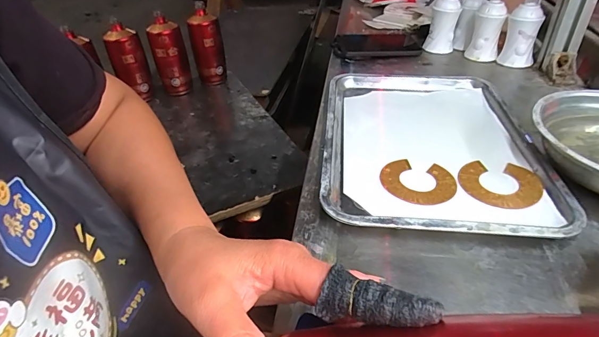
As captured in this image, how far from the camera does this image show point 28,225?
0.19 metres

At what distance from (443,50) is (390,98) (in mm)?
257

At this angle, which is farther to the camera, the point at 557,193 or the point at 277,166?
the point at 277,166

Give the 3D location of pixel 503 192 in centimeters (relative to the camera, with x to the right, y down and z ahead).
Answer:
(22.6, 2.7, 40.9)

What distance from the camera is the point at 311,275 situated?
195 millimetres

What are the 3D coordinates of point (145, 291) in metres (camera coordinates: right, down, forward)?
(-0.116, 0.093, 0.279)

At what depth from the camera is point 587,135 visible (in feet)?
1.53

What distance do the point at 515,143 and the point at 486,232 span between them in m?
0.19

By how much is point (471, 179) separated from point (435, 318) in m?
0.30

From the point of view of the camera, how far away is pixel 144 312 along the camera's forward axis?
10.93 inches

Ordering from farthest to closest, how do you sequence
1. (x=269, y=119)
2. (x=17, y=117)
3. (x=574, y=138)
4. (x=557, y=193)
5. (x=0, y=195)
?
(x=269, y=119)
(x=574, y=138)
(x=557, y=193)
(x=17, y=117)
(x=0, y=195)

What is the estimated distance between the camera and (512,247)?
0.36 m

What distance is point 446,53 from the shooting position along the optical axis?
75.9 centimetres

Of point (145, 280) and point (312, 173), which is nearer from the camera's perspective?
point (145, 280)

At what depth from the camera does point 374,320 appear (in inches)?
7.01

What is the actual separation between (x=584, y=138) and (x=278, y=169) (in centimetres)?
46.0

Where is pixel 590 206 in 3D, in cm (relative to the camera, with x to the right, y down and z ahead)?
(31.0, 4.1, 39.5)

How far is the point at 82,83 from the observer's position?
11.86 inches

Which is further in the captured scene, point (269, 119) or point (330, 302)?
point (269, 119)

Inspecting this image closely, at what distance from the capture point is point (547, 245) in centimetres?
35.4

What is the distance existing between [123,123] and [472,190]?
0.37m

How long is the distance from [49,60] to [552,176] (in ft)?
1.61

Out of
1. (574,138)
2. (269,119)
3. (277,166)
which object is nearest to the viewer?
(574,138)
